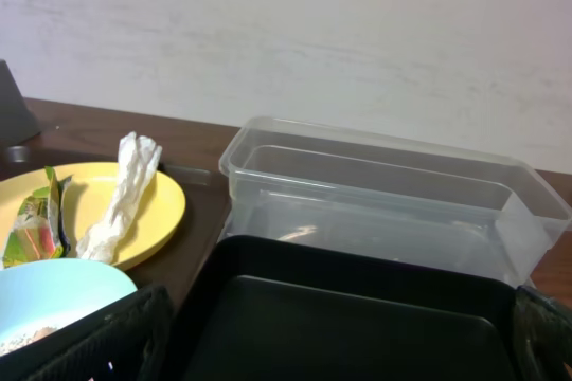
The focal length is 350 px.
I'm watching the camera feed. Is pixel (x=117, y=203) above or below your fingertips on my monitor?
above
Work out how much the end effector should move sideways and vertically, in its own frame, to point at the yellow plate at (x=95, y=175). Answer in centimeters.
left: 27.5 / down: 7.5
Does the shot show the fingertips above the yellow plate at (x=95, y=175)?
no
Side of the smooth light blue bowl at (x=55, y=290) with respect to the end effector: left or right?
left
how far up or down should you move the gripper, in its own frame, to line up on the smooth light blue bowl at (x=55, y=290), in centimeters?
down: 9.1
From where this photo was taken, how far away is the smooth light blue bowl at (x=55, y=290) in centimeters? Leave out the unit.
23.5
